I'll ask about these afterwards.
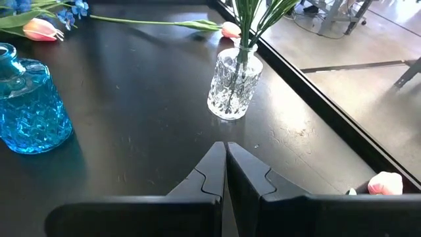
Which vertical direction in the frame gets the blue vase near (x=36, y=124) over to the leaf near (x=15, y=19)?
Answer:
up
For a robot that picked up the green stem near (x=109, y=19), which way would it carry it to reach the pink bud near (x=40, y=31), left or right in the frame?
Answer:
left
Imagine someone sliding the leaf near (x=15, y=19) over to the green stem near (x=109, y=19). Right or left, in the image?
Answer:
right
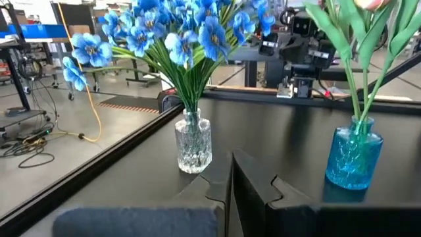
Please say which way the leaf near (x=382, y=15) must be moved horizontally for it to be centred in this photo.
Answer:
left
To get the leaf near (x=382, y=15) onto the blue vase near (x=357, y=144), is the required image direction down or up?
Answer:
down
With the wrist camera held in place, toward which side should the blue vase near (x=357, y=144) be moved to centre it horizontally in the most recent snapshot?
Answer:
left
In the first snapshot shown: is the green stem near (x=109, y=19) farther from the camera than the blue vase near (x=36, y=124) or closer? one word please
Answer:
farther
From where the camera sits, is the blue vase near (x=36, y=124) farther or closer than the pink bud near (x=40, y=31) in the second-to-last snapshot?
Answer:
closer
